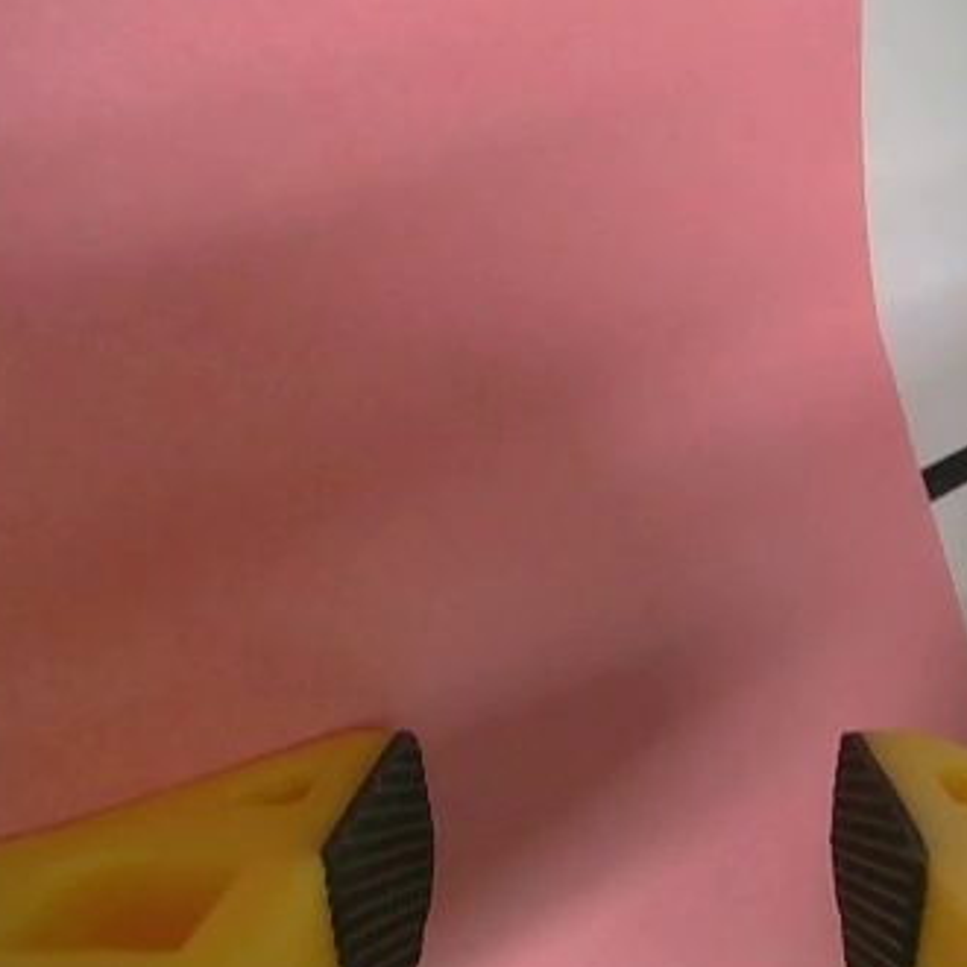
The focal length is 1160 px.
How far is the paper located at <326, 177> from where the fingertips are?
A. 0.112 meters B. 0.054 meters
B.
